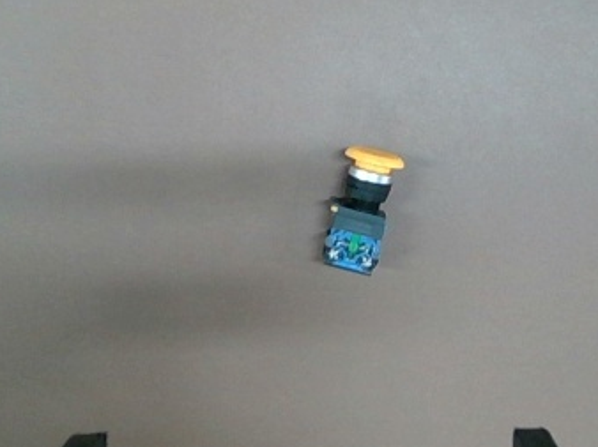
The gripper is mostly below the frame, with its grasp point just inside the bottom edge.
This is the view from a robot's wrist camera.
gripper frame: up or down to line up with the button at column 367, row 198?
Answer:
Up
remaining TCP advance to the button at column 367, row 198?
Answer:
About 277 mm
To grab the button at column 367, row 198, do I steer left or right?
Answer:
Right
